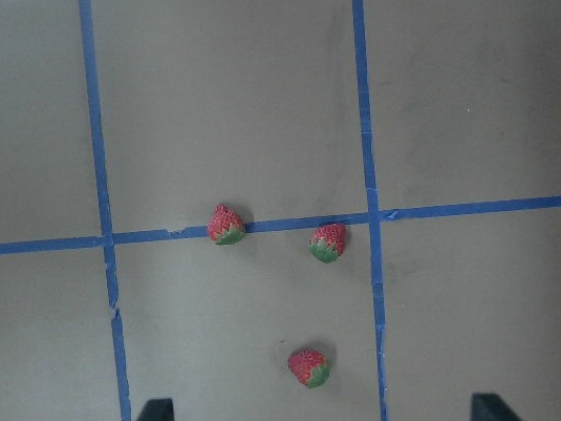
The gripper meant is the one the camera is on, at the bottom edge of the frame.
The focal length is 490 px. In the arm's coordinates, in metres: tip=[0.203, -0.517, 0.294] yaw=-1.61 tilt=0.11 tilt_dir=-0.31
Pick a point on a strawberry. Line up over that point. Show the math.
Strawberry: pixel (307, 363)
Going straight down, the gripper lands at: (290, 293)
Gap right in the image ≈ 0.013 m
Gap up in the image ≈ -0.060 m
Image right, in the arm's axes = (cos(yaw), sin(yaw)) = (cos(-1.61), sin(-1.61)) = (-0.039, -0.999)
Image up, in the arm's axes = (-sin(yaw), cos(yaw)) = (0.999, -0.039)
Move = gap right × image right + gap up × image up = 0.013 × (-0.039, -0.999) + (-0.060) × (0.999, -0.039) = (-0.060, -0.011) m
Goal = tip + move = (0.203, -0.517) + (-0.060, -0.011) = (0.143, -0.528) m
Length of the move = √((-0.060)² + (-0.011)²) = 0.061 m
Already lined up (within 0.02 m)? 0.061 ≥ 0.02, so no
